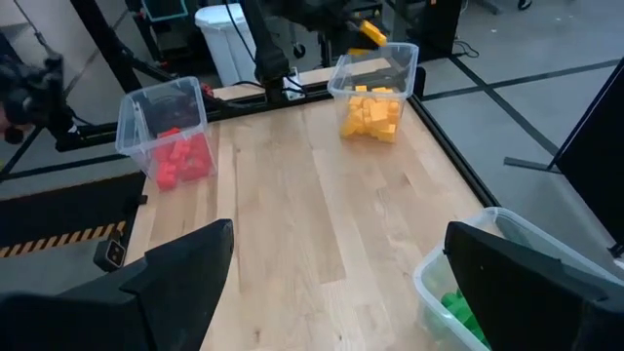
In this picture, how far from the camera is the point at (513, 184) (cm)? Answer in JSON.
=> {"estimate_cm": 170.5}
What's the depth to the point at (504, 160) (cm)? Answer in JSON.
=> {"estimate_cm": 183.0}
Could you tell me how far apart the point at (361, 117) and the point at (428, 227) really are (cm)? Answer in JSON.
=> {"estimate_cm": 30.3}
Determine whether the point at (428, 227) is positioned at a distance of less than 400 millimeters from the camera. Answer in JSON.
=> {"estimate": false}
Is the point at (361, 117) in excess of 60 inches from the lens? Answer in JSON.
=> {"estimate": false}
